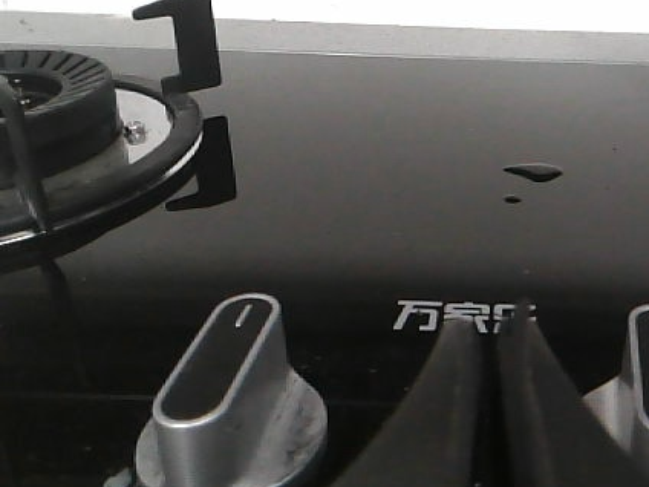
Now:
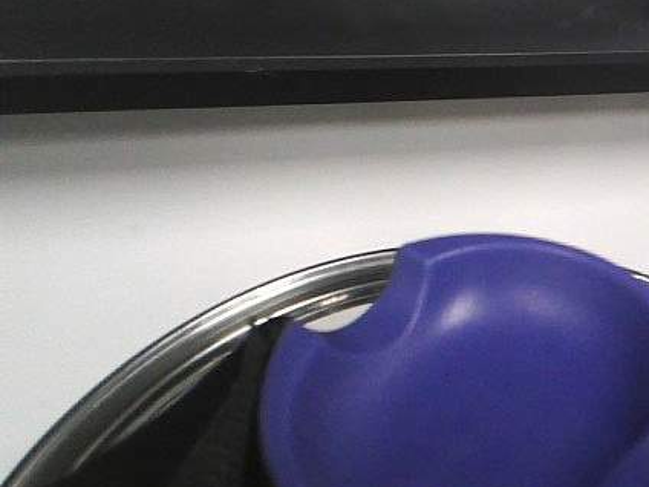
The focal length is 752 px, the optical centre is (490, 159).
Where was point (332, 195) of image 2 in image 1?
out of view
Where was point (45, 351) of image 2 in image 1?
out of view
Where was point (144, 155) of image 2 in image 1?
out of view
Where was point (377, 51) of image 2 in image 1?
out of view
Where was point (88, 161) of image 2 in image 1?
out of view
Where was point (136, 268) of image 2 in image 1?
out of view
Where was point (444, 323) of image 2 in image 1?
out of view
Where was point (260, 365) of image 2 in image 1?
on the gripper
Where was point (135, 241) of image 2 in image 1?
out of view
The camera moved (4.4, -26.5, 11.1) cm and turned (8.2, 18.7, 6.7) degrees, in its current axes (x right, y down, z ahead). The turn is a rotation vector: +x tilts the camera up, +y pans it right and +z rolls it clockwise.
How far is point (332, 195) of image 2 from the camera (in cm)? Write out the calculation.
Match in image 1: out of view, so can't triangulate
Estimated depth ~ 40.8 cm
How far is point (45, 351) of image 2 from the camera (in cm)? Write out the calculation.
Match in image 1: out of view, so can't triangulate
Estimated depth ~ 38.1 cm
